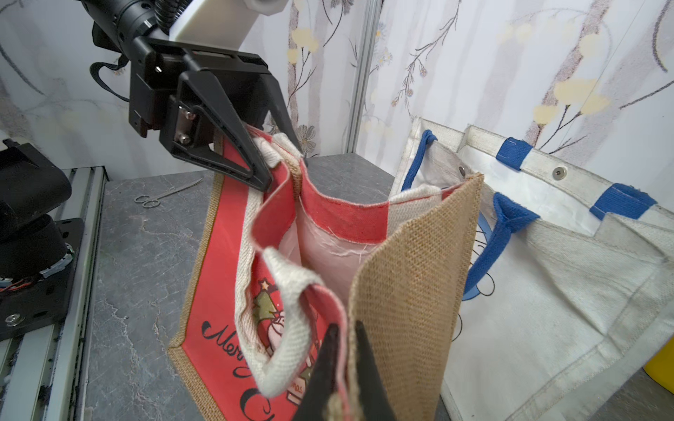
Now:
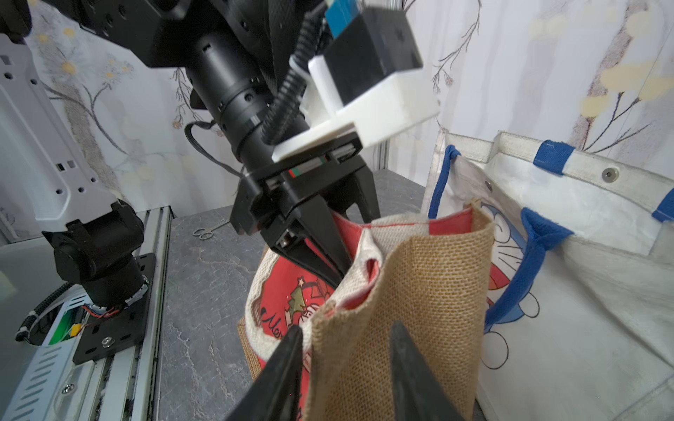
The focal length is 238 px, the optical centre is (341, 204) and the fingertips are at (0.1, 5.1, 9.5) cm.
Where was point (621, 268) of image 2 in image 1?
[575, 249]
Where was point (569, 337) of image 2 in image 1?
[519, 312]
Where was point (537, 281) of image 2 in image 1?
[497, 262]
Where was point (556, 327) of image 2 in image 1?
[508, 304]
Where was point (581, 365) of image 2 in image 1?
[526, 336]
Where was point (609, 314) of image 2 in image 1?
[557, 291]
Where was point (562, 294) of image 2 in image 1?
[517, 275]
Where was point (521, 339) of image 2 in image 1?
[475, 314]
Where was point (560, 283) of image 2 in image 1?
[517, 265]
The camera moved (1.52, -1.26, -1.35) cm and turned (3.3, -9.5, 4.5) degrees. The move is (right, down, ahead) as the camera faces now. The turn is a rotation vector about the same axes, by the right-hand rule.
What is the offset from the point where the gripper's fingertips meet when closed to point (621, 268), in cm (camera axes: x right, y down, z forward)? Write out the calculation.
Match in image 1: (575, 249)
Lens distortion: small
Corrected for the turn = (575, 249) rotated by (-3.3, 9.5, -4.5) degrees = (677, 250)
Parallax in x = 677 - 621 = 56 px
Pixels from centre = 677 - 341 = 336 px
Depth = (focal length * move right - pixels from centre * move ahead) / parallax = (238 * 1.52 - 336 * (-1.35)) / 56 = (361.76 - (-453.6)) / 56 = 815.36 / 56 = 14.6 cm
Right of the camera ~ 17.2 cm
Down from the camera ~ 3.7 cm
Offset = (right, down, depth) - fingertips = (17.2, 3.7, 14.6) - (0.1, 5.1, 9.5) = (17.1, -1.4, 5.1) cm
Between the fingers? no
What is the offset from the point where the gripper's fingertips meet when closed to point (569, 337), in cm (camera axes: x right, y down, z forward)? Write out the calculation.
Match in image 1: (519, 312)
Lens distortion: small
Corrected for the turn = (519, 312) rotated by (-3.3, 9.5, -4.5) degrees = (608, 330)
Parallax in x = 608 - 569 = 39 px
Pixels from centre = 608 - 341 = 267 px
Depth = (focal length * move right - pixels from centre * move ahead) / parallax = (238 * 1.52 - 267 * (-1.35)) / 39 = (361.76 - (-360.45)) / 39 = 722.21 / 39 = 18.5 cm
Right of the camera ~ 17.7 cm
Down from the camera ~ 9.7 cm
Offset = (right, down, depth) - fingertips = (17.7, 9.7, 18.5) - (0.1, 5.1, 9.5) = (17.6, 4.6, 9.0) cm
Between the fingers? no
